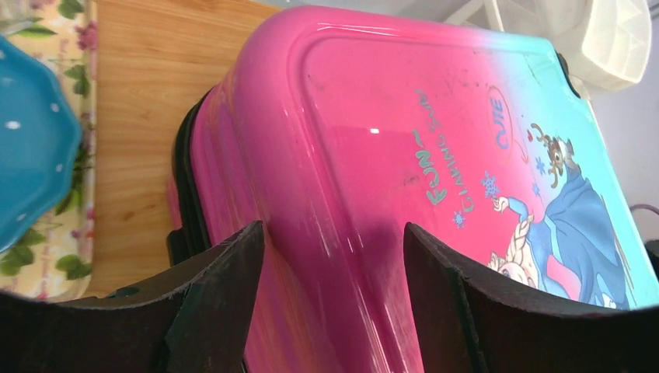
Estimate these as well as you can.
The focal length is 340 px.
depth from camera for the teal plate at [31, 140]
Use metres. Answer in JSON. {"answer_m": 0.264}
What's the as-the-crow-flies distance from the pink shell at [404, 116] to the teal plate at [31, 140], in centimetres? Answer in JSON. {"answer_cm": 29.1}
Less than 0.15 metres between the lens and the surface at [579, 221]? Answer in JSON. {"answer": false}
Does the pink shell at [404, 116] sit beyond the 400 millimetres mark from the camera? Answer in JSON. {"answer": false}
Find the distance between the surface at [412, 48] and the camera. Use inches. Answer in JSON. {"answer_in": 8.2}
